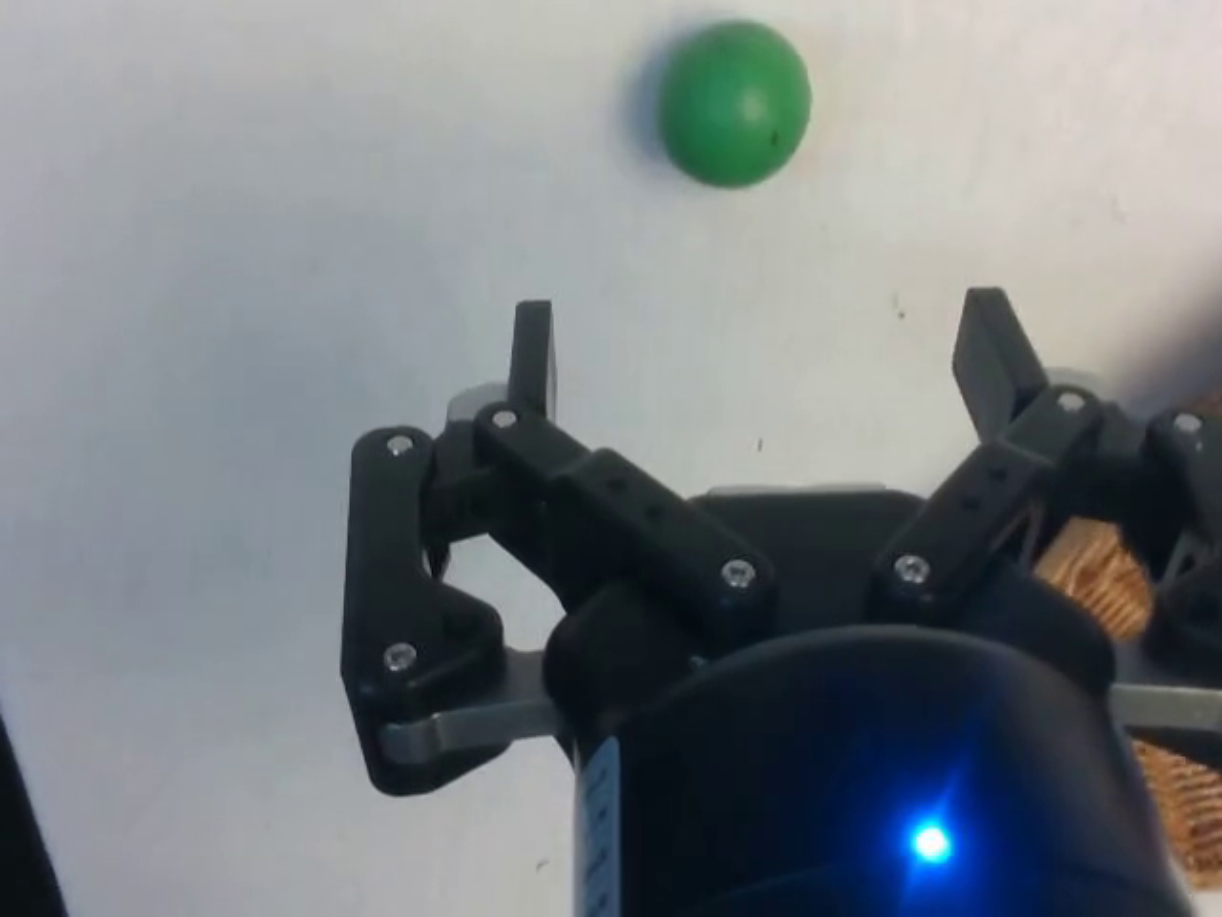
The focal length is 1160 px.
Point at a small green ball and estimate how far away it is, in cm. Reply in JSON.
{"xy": [732, 102], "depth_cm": 31.2}
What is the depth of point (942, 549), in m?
0.135
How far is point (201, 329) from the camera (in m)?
0.390
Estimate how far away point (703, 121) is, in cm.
31.6
